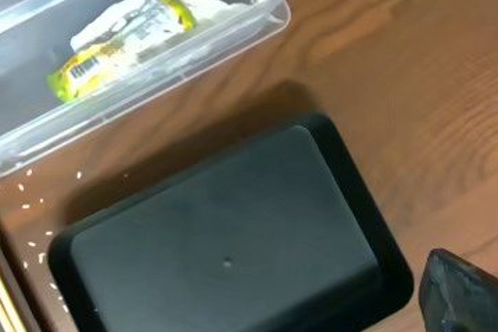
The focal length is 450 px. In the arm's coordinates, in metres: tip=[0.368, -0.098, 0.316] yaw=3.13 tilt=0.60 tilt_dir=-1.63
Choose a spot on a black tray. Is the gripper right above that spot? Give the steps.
Black tray: at (239, 266)
Spot straight below the gripper: (183, 220)
Offset right in the picture ≈ 0.050 m
Offset up in the picture ≈ -0.040 m
Picture right, in the arm's axes = (cos(yaw), sin(yaw)) = (cos(3.13), sin(3.13)) = (-1.000, 0.012)
Picture up, in the arm's axes = (-sin(yaw), cos(yaw)) = (-0.012, -1.000)
Move = offset right * picture right + offset up * picture up = 0.050 * (-1.000, 0.012) + (-0.040) * (-0.012, -1.000) = (-0.050, 0.041) m
Target = tip + move = (0.368, -0.098) + (-0.050, 0.041) = (0.318, -0.057) m
Length of the move = sqrt((-0.050)^2 + 0.041^2) = 0.065 m
Lined up (within 0.02 m)? 0.065 >= 0.02, so no
